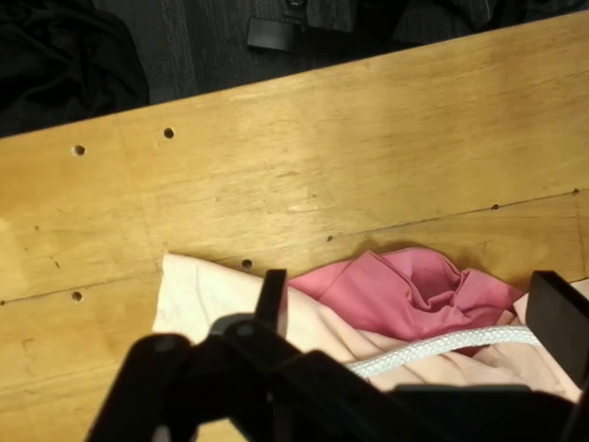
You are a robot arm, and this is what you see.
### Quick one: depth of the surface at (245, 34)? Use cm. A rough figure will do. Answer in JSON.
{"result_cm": 123}

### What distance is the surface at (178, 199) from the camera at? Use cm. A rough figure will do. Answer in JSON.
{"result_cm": 40}

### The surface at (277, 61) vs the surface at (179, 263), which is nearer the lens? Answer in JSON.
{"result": "surface at (179, 263)"}

